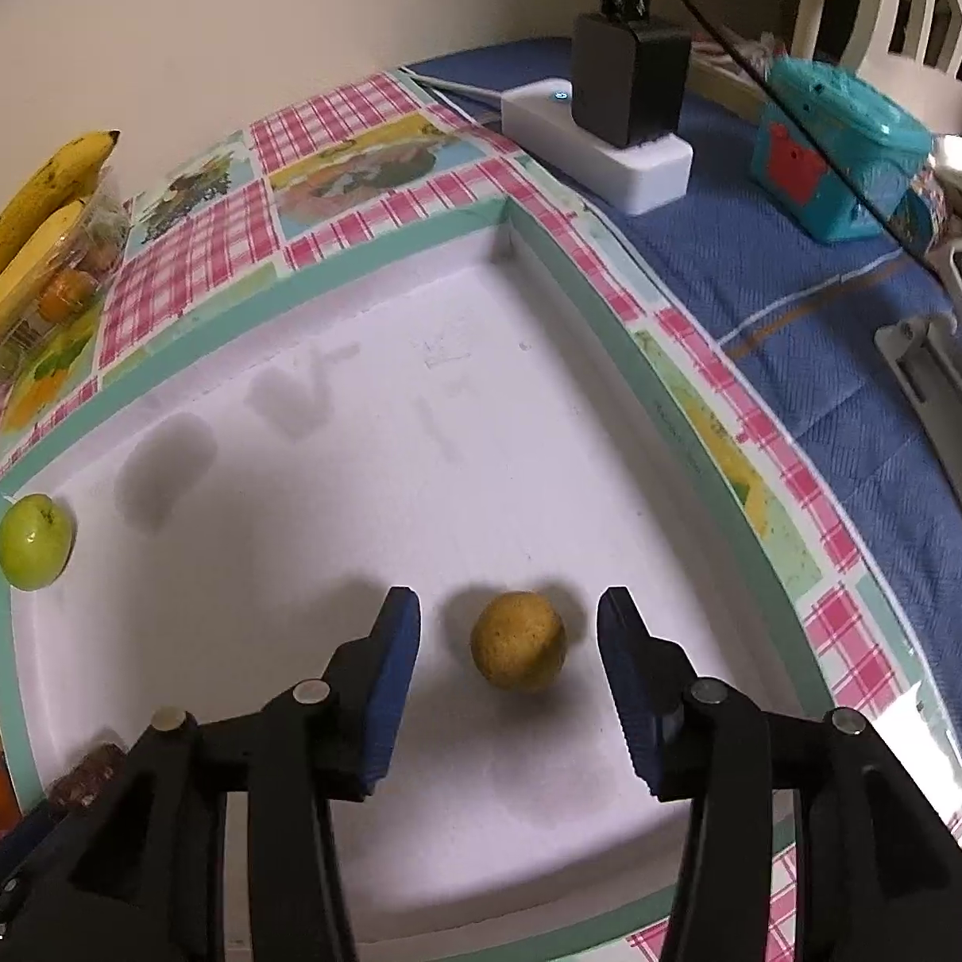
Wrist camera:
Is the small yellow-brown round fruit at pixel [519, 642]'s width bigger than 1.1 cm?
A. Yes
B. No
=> A
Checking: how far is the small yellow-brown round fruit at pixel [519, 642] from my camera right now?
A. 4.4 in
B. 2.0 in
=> A
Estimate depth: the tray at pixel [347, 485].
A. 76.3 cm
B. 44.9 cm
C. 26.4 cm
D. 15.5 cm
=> D
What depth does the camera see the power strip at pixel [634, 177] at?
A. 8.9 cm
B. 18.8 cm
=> B
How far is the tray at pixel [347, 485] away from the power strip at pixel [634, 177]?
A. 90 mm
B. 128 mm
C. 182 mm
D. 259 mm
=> C
